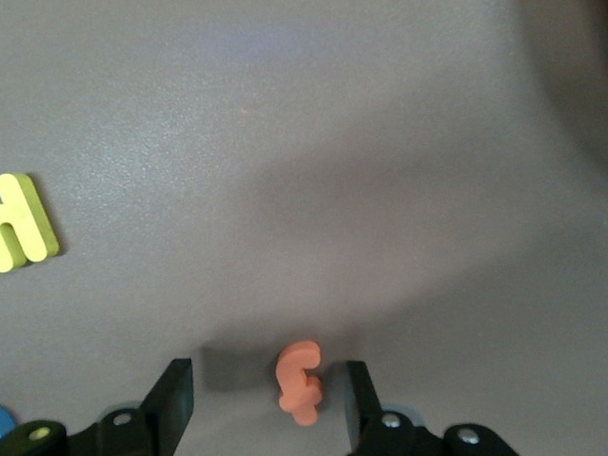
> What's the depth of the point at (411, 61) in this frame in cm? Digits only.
14
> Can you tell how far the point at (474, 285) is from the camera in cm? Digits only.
15
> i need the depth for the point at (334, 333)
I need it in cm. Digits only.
16
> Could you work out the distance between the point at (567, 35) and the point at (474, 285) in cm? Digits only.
9
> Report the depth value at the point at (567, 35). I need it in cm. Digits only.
13
